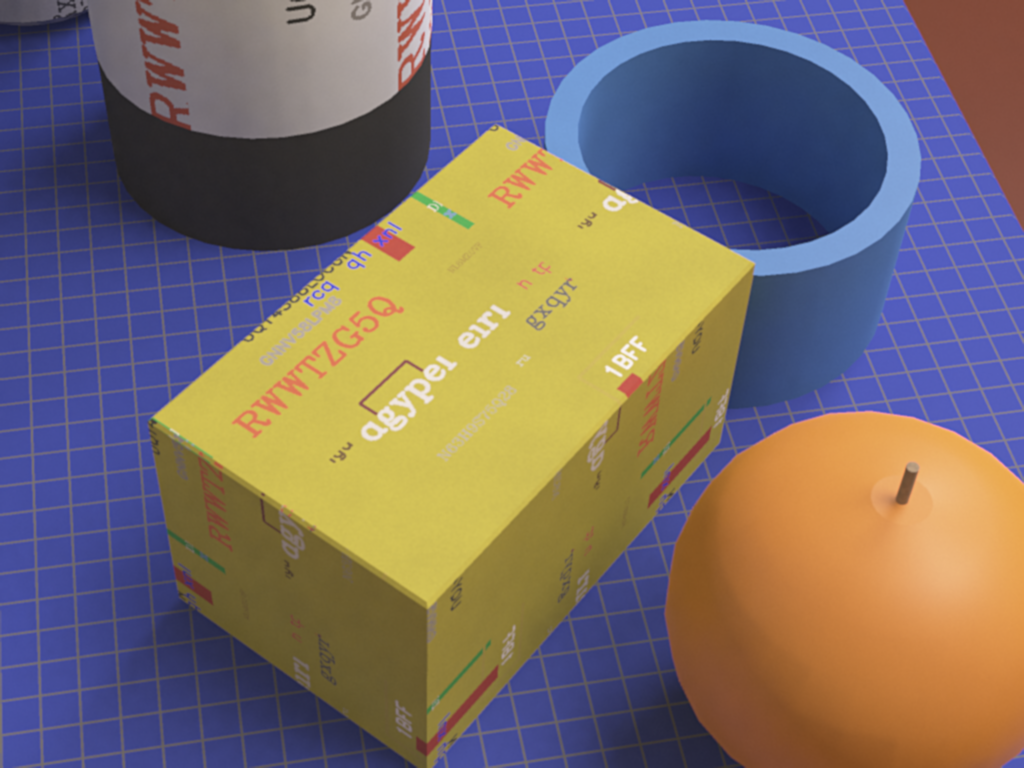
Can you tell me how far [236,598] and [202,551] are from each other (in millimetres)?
13

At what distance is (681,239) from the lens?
0.401 m

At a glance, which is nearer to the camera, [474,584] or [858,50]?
[474,584]

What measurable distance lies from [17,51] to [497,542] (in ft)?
0.861

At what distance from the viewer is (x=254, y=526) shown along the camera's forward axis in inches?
14.28

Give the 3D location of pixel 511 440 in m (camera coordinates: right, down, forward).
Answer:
(0.000, 0.011, 0.363)

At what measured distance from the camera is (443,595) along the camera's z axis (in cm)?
34.1

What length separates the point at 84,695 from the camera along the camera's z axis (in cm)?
39.5

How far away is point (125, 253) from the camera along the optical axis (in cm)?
48.1

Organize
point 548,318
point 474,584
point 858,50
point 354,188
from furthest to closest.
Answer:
point 858,50, point 354,188, point 548,318, point 474,584

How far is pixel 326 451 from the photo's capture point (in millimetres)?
360

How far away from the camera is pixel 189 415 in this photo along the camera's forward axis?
36.4cm

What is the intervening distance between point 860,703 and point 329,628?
0.352ft

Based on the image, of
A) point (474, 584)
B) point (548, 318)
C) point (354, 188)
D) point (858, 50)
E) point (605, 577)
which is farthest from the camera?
point (858, 50)

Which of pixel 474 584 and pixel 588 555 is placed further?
pixel 588 555

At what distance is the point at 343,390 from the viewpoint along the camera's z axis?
0.370 meters

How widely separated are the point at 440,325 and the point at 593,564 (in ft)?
0.223

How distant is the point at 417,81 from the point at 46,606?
0.541ft

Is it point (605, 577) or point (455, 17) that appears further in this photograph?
point (455, 17)

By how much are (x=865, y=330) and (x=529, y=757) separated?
5.64 inches

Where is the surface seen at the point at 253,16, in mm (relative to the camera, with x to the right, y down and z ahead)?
(-60, -85, 425)

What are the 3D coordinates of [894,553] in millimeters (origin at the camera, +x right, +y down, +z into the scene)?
(71, 31, 338)

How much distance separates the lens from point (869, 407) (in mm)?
457
